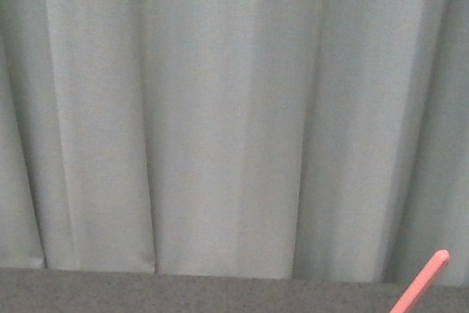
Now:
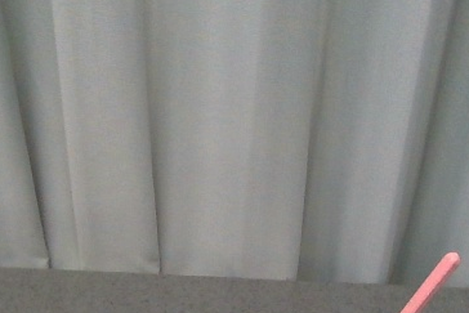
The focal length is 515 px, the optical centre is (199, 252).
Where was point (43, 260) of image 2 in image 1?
[38, 260]
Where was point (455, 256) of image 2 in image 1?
[445, 254]
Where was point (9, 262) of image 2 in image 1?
[4, 262]
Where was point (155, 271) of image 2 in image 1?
[150, 270]
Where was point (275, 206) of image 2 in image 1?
[269, 206]
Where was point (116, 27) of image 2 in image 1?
[110, 28]
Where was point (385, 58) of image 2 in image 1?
[378, 58]
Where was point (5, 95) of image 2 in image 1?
[0, 96]
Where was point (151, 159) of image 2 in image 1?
[146, 159]
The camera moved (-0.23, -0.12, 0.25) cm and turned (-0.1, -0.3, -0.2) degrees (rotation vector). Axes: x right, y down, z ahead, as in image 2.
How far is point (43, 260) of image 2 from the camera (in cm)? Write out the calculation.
In image 1: (38, 260)
Lens distortion: small
With the camera's turn undone = (38, 260) rotated by (0.1, 0.3, 0.2) degrees = (41, 259)
Shift in x = 41 - 43 = -2 px, too small to triangulate
Depth ≈ 64.7 cm
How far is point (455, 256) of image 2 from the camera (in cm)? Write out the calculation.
In image 1: (445, 254)
Lens distortion: small
With the camera's turn undone = (445, 254) rotated by (0.1, 0.3, 0.2) degrees = (448, 254)
Shift in x = 448 - 455 = -7 px, too small to triangulate
Depth ≈ 26.9 cm
